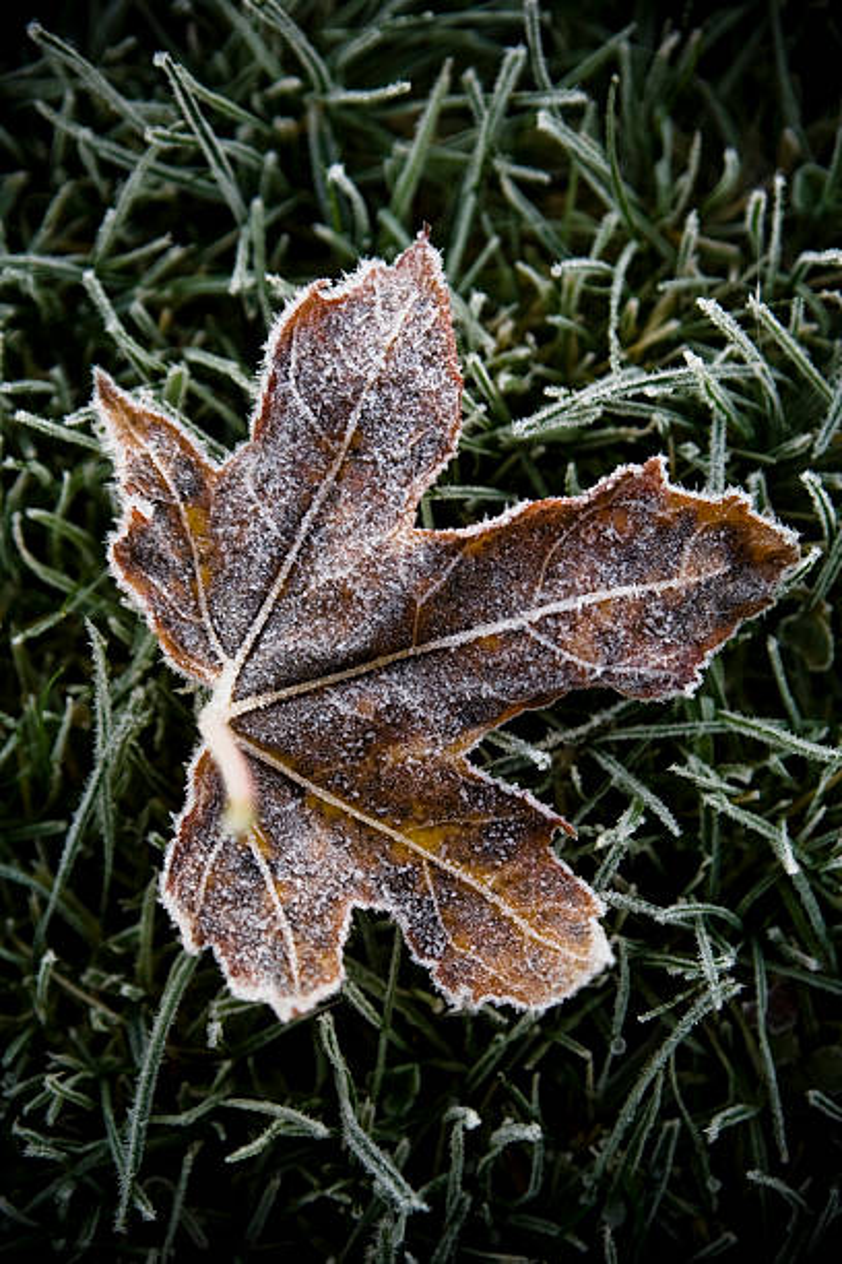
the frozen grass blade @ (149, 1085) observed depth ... 0.219 metres
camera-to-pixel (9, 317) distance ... 0.249 metres
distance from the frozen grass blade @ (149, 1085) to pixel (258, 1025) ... 0.021 metres
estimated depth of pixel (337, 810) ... 0.210 metres
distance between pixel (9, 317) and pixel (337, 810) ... 0.084 metres
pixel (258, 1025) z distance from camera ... 0.237 metres
